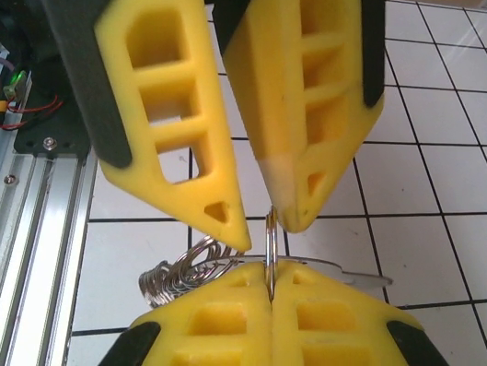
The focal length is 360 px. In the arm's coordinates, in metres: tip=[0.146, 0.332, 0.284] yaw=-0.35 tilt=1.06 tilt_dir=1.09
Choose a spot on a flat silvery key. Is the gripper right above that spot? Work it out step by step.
Flat silvery key: at (365, 278)
Spot straight below the gripper: (198, 356)
Offset right in the image ~ 0.166 m
Offset up in the image ~ 0.072 m
Image right, in the arm's axes = (cos(yaw), sin(yaw)) = (cos(-0.35), sin(-0.35)) = (0.939, -0.343)
Image up, in the arm's axes = (-sin(yaw), cos(yaw)) = (0.343, 0.939)
Move = offset right * image right + offset up * image up = 0.166 * (0.939, -0.343) + 0.072 * (0.343, 0.939) = (0.181, 0.011) m
Target = tip + move = (0.146, 0.332) + (0.181, 0.011) = (0.327, 0.343) m
Length of the move = sqrt(0.181**2 + 0.011**2) = 0.181 m
Lined up (within 0.02 m)? 0.181 >= 0.02, so no
